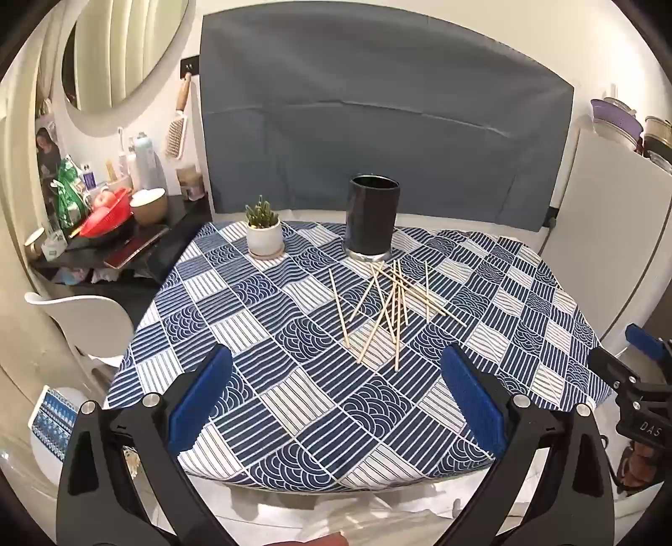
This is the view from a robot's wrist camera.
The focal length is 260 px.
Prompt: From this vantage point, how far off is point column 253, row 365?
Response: Roughly 34.2 cm from the viewpoint.

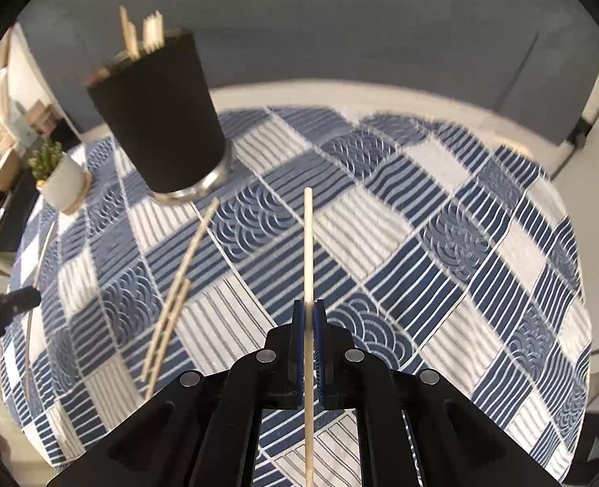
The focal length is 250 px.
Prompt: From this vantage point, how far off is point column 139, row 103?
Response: Roughly 13.8 cm from the viewpoint.

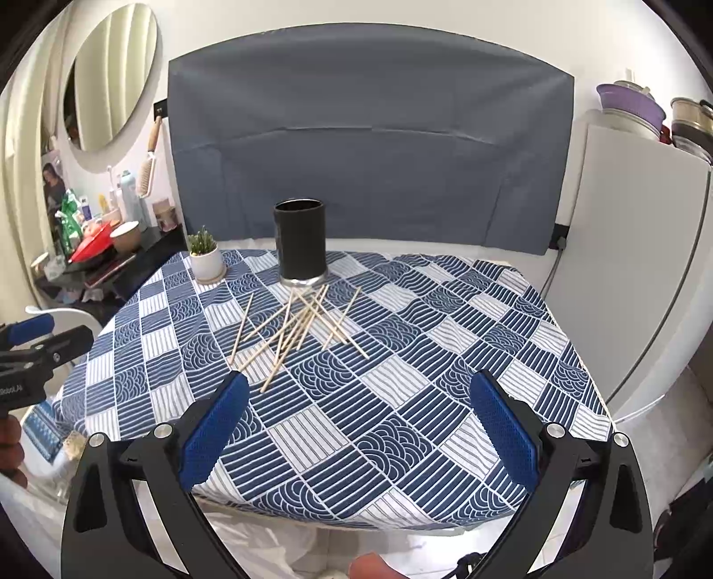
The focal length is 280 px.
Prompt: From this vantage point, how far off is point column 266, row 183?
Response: Roughly 67.5 cm from the viewpoint.

